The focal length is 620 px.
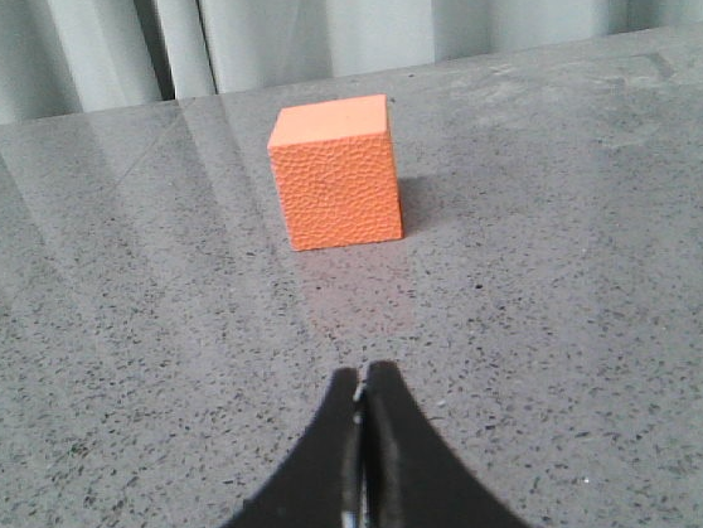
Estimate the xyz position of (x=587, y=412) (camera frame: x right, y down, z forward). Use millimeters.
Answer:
(77, 48, 203)

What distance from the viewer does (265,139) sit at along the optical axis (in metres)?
0.499

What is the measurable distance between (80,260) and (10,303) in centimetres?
4.4

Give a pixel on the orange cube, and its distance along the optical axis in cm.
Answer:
(335,174), 30.4 cm

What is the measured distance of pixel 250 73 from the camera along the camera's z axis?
64.0 cm

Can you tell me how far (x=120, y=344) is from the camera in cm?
28.0

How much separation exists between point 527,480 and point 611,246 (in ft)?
0.462

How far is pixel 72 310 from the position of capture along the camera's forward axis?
31.2 centimetres

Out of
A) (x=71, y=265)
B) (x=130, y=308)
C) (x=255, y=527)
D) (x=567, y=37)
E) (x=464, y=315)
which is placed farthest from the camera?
(x=567, y=37)

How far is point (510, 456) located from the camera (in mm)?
193

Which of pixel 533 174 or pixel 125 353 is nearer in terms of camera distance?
pixel 125 353

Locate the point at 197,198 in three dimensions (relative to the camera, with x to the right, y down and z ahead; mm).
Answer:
(-103, -44, 414)

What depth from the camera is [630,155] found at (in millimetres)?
364

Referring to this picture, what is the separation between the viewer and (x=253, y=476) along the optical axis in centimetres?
20.3

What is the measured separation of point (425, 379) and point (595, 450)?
62 mm

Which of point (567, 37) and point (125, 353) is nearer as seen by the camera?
point (125, 353)

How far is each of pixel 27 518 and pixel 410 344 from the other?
142mm

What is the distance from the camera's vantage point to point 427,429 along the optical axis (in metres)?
0.089
